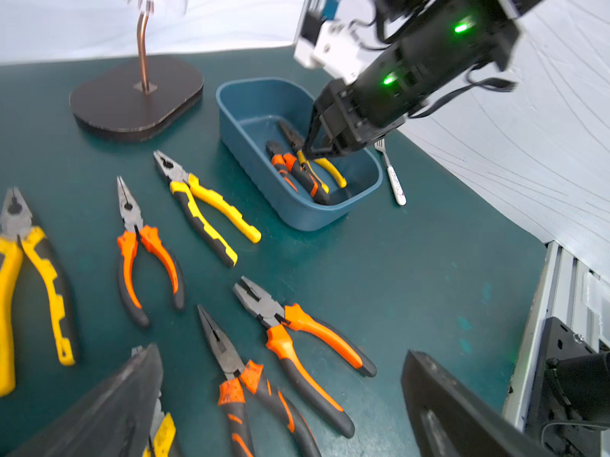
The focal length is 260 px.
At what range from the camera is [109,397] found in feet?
0.22

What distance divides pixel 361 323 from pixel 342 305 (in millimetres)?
28

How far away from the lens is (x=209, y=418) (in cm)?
20.7

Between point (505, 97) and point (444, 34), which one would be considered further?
point (505, 97)

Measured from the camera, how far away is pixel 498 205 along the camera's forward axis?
586 mm

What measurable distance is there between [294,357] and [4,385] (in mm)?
212

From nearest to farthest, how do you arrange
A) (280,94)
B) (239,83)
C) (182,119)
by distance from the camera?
1. (239,83)
2. (182,119)
3. (280,94)

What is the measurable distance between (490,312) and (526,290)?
0.352 feet

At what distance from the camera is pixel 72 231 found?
24.0cm

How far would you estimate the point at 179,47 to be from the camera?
48.8 centimetres

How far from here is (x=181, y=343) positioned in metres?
0.23

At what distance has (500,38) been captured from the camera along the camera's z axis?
182 mm

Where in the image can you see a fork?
[392, 178]

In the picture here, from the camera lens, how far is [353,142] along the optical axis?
25.8cm

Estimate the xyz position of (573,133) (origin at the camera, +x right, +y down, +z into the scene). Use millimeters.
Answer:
(449, -151, 471)

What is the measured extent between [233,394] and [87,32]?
53.6 cm

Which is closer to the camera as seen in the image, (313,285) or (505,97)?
(313,285)

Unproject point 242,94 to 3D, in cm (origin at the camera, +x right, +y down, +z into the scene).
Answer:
(-9.6, -18.9, 37.2)
